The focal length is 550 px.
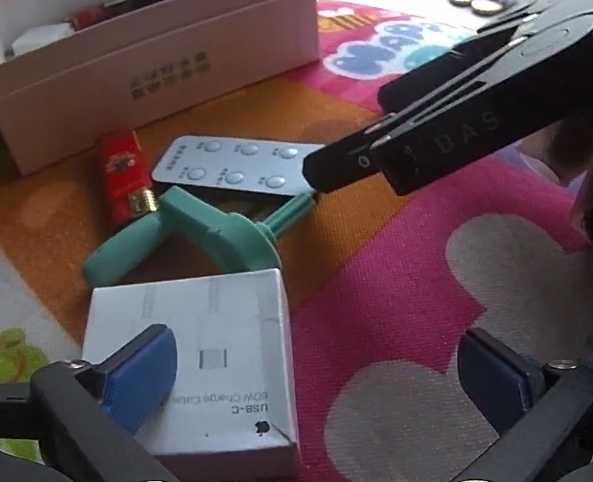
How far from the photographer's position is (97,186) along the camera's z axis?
0.266 metres

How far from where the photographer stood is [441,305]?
195 millimetres

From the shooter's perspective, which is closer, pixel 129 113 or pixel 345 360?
pixel 345 360

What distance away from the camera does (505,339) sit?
18.0cm

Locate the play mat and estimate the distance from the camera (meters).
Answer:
[385,277], 0.208 meters

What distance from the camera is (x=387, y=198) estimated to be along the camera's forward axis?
0.239m

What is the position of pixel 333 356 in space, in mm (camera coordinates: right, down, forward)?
(12, 40, 185)

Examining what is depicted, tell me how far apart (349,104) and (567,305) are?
166 mm

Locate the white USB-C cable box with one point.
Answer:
[213,342]

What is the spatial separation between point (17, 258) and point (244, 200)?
0.112 meters

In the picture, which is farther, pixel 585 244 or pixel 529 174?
pixel 529 174

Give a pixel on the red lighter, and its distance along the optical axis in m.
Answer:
(123, 175), 0.251 m

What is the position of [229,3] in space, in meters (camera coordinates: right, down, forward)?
(-0.038, -0.131, 0.281)

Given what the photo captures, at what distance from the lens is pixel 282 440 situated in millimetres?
141

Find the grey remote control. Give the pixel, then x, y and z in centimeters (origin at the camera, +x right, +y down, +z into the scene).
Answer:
[232,166], at (-3.0, -3.5, 25.5)

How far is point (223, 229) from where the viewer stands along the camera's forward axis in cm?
20.0

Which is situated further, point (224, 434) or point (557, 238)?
point (557, 238)

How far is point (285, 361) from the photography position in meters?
0.158

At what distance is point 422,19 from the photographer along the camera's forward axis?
38.9cm

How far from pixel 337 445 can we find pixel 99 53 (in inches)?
8.64

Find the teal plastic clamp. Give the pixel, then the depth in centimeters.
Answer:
[194,233], 21.1 centimeters

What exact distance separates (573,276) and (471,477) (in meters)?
0.153
